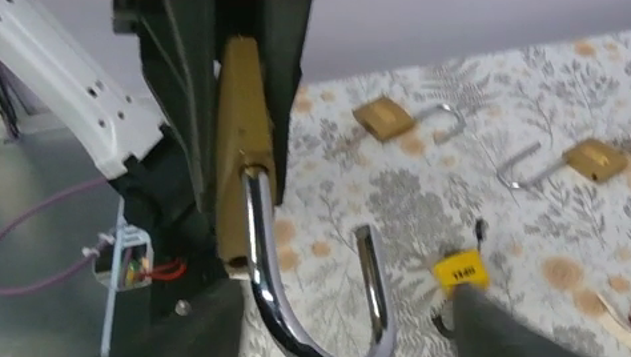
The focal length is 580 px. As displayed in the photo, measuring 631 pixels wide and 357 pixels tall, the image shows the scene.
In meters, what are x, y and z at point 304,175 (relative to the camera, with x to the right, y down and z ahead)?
(-0.012, -0.003, 0.702)

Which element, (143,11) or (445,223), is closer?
(143,11)

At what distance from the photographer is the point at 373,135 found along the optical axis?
0.73 m

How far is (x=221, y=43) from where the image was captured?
0.21 m

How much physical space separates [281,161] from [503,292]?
0.42 meters

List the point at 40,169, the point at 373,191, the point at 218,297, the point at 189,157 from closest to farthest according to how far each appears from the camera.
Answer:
the point at 218,297 → the point at 189,157 → the point at 373,191 → the point at 40,169

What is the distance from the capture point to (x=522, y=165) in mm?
664

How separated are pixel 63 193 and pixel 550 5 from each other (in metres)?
0.72

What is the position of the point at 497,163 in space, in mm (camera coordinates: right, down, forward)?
(216, -18, 674)

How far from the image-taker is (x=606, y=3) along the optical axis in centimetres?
84.6

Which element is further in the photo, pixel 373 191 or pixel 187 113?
pixel 373 191

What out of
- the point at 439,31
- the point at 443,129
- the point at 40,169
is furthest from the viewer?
the point at 439,31

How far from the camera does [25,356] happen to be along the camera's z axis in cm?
57.3

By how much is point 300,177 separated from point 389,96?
0.18 meters

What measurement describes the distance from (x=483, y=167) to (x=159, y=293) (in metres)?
0.39

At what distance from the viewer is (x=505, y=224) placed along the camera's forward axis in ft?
2.00

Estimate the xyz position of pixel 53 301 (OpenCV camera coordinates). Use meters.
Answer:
(-0.276, 0.131, 0.617)

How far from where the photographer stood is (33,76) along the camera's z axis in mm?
497

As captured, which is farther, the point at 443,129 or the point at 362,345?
the point at 443,129

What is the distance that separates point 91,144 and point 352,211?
0.916 ft

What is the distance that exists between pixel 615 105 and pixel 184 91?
0.67 m

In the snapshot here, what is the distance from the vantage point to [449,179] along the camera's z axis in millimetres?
666

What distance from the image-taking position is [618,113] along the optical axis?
70.4cm
